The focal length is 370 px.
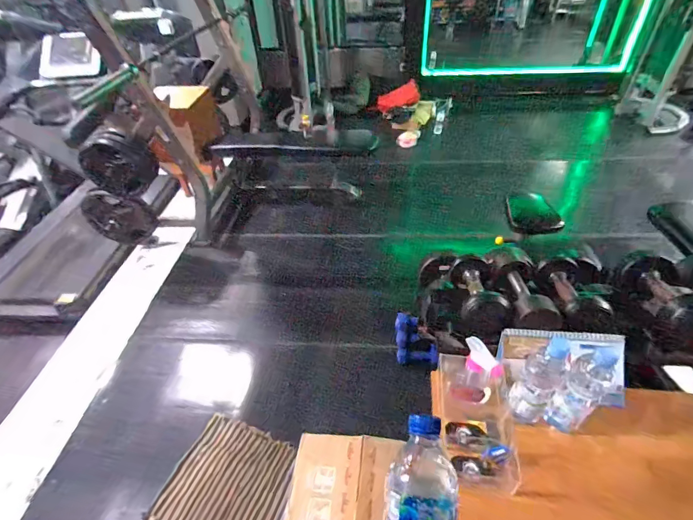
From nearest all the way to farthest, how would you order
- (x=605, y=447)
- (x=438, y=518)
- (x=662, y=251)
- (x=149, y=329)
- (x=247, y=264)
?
(x=438, y=518) → (x=605, y=447) → (x=662, y=251) → (x=149, y=329) → (x=247, y=264)

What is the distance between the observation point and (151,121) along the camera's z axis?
7.149 ft

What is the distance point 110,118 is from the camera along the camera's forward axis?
2215mm

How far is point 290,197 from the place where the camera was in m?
2.811

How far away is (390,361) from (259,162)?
5.955 ft

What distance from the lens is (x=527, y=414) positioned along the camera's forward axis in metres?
0.733

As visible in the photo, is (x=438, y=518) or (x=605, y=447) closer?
(x=438, y=518)

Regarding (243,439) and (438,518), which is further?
(243,439)

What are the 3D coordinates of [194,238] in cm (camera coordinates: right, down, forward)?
(-110.5, -15.3, 268.8)

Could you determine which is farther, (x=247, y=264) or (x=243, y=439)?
(x=247, y=264)

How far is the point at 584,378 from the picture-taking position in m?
0.661

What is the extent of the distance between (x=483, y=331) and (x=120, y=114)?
2.550 metres

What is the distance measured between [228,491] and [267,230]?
170.7 centimetres

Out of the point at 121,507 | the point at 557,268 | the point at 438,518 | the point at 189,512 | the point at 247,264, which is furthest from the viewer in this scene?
the point at 247,264

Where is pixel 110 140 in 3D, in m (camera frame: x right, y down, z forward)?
(-1.287, -0.648, 2.013)

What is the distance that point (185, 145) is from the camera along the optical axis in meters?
2.270

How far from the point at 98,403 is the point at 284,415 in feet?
3.026

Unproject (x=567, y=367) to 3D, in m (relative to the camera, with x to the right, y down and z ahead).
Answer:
(0.385, 0.188, 0.643)

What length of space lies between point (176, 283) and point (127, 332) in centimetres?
40.2

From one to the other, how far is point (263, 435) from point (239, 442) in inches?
4.07

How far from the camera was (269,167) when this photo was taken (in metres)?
2.812

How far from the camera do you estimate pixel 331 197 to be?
2.694 m

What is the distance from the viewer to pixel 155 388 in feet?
6.021
